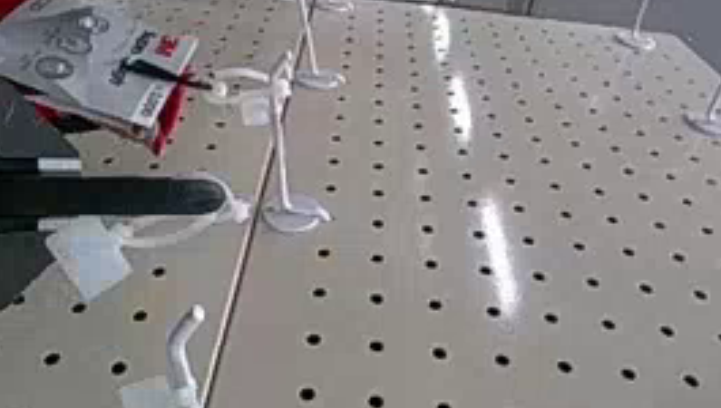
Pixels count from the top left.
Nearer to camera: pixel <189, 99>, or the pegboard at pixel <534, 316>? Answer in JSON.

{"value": "pegboard at pixel <534, 316>"}

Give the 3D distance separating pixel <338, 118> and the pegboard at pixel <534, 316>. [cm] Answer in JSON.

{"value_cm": 20.6}

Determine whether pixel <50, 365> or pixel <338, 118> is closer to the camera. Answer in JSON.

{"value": "pixel <50, 365>"}

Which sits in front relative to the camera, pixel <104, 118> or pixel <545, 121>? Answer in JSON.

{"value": "pixel <104, 118>"}

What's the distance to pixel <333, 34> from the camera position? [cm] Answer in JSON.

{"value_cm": 55.1}

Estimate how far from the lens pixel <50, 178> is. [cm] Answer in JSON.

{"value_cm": 12.9}

